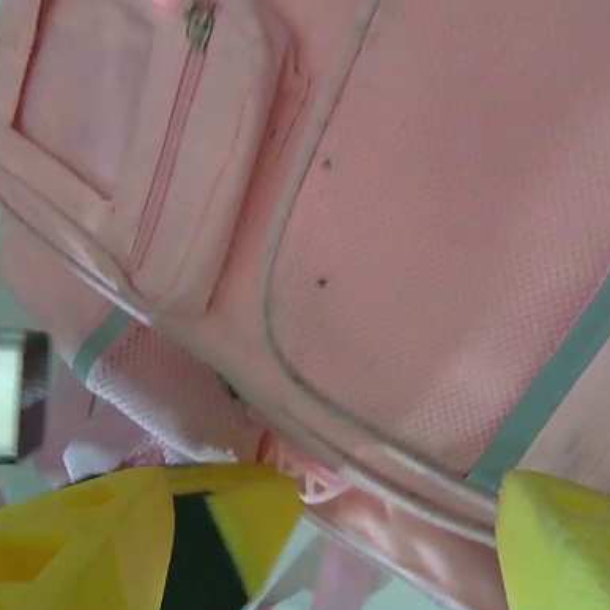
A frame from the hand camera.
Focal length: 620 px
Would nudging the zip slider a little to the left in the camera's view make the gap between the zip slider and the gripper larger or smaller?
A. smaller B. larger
B.
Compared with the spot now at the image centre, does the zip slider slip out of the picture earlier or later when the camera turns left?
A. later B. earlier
A.
